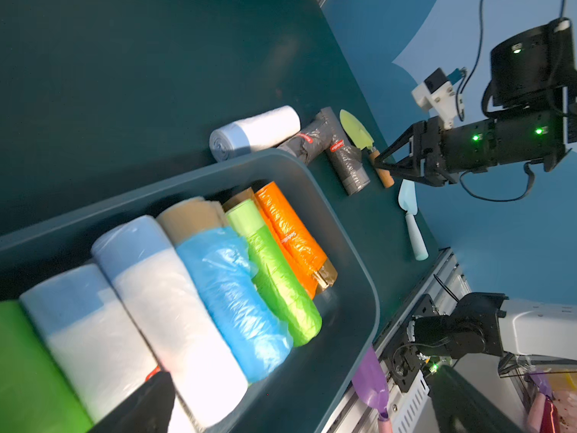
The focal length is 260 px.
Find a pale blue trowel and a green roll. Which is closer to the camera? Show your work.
Pale blue trowel: pixel (406, 197), depth: about 60.2 cm
Green roll: pixel (283, 294), depth: about 25.2 cm
Comparison: 25.2 < 60.2
Closer to the camera: green roll
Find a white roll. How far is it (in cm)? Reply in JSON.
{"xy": [261, 132], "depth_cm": 34.4}
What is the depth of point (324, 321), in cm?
35.7
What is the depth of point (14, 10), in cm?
25.0
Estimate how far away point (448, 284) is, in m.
0.620
